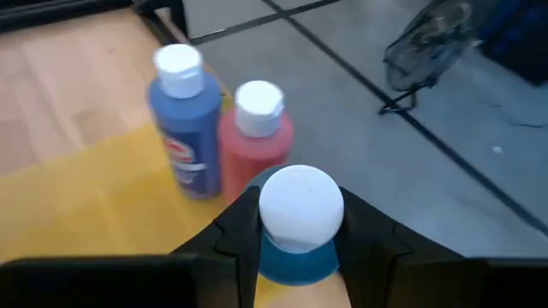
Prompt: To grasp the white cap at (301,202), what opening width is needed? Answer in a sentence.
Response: Edge to edge, the white cap at (301,202) spans 2.7cm.

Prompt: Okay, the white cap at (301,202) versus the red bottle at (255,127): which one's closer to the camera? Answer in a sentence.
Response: When the white cap at (301,202) and the red bottle at (255,127) are compared by distance to the camera, the closer is the white cap.

